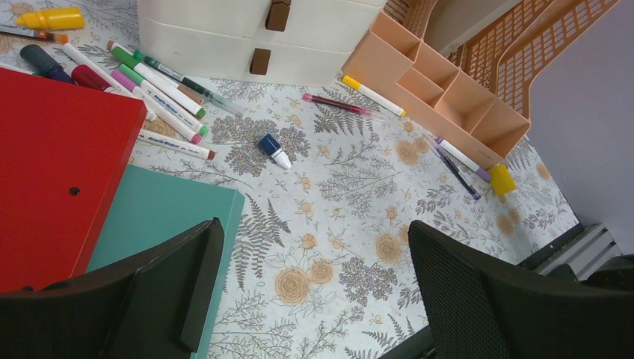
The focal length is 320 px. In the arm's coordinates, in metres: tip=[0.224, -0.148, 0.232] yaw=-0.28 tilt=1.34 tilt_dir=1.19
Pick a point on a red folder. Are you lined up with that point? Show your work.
Red folder: at (69, 125)
Spot straight below the gripper: (227, 286)
Gap right in the image ~ -0.172 m
Gap up in the image ~ 0.132 m
Image right, in the arm's axes = (cos(yaw), sin(yaw)) = (cos(-0.28), sin(-0.28)) = (0.961, -0.276)
Image up, in the arm's axes = (-sin(yaw), cos(yaw)) = (0.276, 0.961)
Move = gap right * image right + gap up * image up = -0.172 * (0.961, -0.276) + 0.132 * (0.276, 0.961) = (-0.129, 0.174) m
New position = tip + move = (0.224, -0.148) + (-0.129, 0.174) = (0.095, 0.026) m
Distance to move = sqrt((-0.129)**2 + 0.174**2) = 0.217 m
Lined up (within 0.02 m)? 0.217 >= 0.02, so no
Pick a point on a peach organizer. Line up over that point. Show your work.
Peach organizer: at (392, 63)
Spot straight below the gripper: (227, 286)
Gap right in the image ~ 0.195 m
Gap up in the image ~ 0.332 m
Image right, in the arm's axes = (cos(yaw), sin(yaw)) = (cos(-0.28), sin(-0.28)) = (0.961, -0.276)
Image up, in the arm's axes = (-sin(yaw), cos(yaw)) = (0.276, 0.961)
Move = gap right * image right + gap up * image up = 0.195 * (0.961, -0.276) + 0.332 * (0.276, 0.961) = (0.279, 0.265) m
New position = tip + move = (0.224, -0.148) + (0.279, 0.265) = (0.503, 0.117) m
Distance to move = sqrt(0.279**2 + 0.265**2) = 0.385 m
Lined up before the move (within 0.02 m)? 0.385 >= 0.02, so no
